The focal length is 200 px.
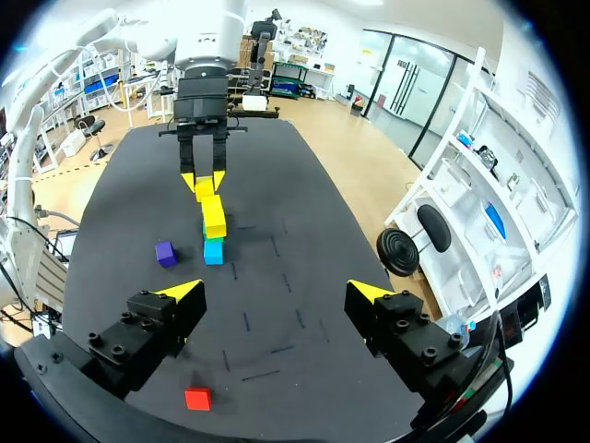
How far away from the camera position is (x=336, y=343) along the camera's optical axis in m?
0.26

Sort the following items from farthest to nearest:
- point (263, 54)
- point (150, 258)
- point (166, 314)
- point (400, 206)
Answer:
1. point (263, 54)
2. point (400, 206)
3. point (150, 258)
4. point (166, 314)

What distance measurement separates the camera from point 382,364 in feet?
0.77

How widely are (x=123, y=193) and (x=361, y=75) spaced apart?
507.8 cm

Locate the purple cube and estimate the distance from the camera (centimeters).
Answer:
(166, 253), 27.4 centimeters

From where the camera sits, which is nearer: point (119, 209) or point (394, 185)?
point (119, 209)

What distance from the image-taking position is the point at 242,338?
244 millimetres

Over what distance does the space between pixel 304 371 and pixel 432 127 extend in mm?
3780

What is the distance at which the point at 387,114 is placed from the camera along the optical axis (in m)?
3.27

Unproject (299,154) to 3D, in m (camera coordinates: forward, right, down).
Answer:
(0.593, 0.052, -0.191)

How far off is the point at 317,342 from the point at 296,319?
2.09 inches

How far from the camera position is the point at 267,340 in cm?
25.0

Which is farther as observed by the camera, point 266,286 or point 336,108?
point 336,108

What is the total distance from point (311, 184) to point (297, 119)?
2589mm

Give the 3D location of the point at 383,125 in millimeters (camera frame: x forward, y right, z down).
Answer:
(3398, 2135, -1901)

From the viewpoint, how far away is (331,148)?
2.30 meters

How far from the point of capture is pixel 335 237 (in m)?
0.41

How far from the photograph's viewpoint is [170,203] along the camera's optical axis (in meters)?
0.38
